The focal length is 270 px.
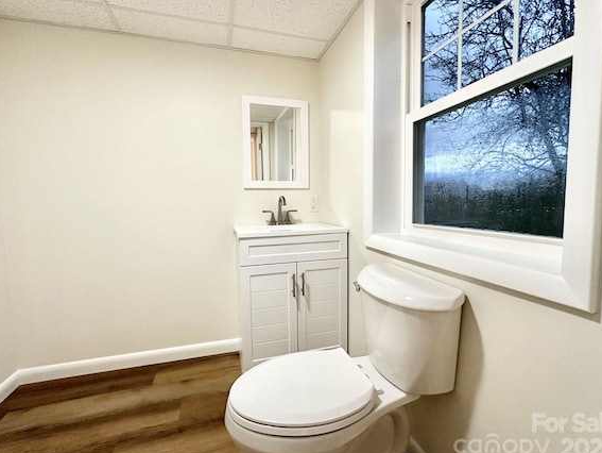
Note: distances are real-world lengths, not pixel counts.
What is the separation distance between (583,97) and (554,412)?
2.43ft

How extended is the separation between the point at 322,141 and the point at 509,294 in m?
1.60

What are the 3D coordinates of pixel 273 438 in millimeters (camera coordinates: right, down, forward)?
(-79, 603, 790)

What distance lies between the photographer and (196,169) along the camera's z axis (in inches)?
74.1

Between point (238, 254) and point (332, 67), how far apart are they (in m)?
1.40

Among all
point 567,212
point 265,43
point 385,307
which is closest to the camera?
point 567,212

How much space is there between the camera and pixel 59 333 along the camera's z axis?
1.73 metres

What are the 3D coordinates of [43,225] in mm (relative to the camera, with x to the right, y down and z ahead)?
(-1578, -7, 1663)

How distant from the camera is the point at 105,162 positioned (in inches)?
67.9

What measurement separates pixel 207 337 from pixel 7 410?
104cm

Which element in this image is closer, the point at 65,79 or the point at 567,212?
the point at 567,212

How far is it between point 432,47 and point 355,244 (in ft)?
3.50

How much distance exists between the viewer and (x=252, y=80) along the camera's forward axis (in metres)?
1.94

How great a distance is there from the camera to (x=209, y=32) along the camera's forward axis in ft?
5.55

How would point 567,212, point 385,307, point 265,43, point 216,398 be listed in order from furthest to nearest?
point 265,43
point 216,398
point 385,307
point 567,212

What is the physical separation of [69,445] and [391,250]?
171cm

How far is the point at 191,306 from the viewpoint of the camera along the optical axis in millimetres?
1942

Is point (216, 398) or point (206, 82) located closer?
point (216, 398)

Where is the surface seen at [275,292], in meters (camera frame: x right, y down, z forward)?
(-0.16, 0.40, 1.67)

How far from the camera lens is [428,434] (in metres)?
1.11

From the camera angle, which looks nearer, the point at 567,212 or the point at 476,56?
the point at 567,212

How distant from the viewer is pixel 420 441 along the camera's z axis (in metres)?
1.15

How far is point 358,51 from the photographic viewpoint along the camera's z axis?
1.50m
